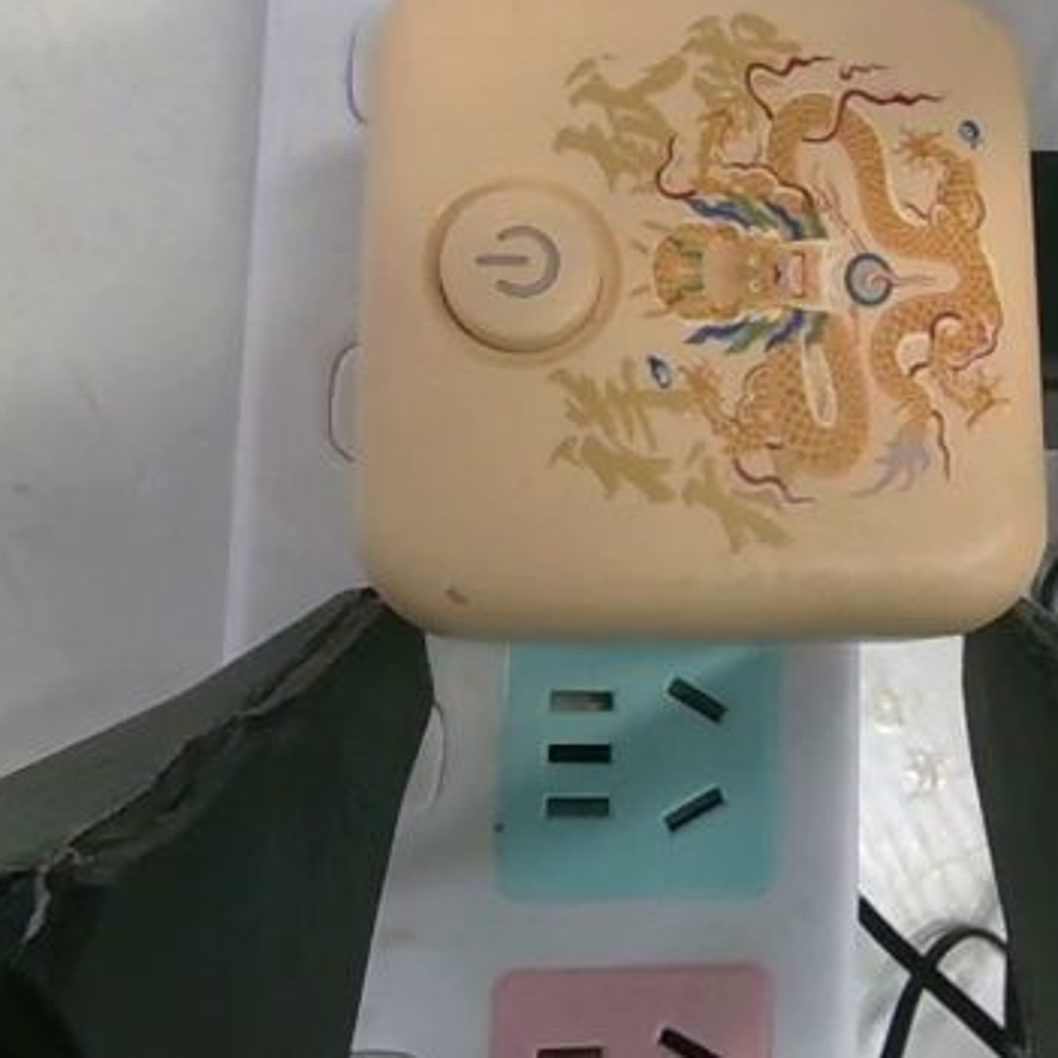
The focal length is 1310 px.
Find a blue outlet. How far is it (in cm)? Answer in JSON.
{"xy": [640, 724], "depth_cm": 16.0}
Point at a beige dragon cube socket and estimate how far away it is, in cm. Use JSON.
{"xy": [703, 429], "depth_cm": 11.0}
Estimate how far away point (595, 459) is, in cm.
10.9
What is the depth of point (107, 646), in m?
0.19
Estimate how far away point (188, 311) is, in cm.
20.2
